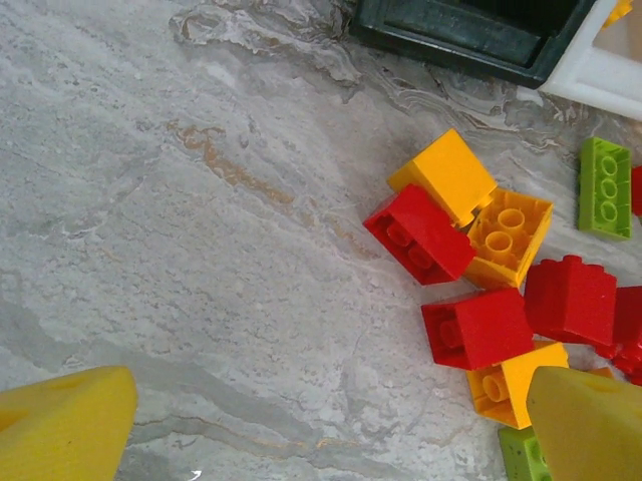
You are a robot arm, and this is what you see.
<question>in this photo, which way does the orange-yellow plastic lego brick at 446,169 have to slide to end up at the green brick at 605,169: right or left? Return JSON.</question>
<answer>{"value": "right"}</answer>
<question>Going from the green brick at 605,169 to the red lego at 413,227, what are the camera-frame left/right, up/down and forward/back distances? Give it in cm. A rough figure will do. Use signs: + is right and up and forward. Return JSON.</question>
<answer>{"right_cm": -15, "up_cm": -4, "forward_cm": -8}</answer>
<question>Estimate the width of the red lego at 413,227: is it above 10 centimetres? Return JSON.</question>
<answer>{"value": false}</answer>
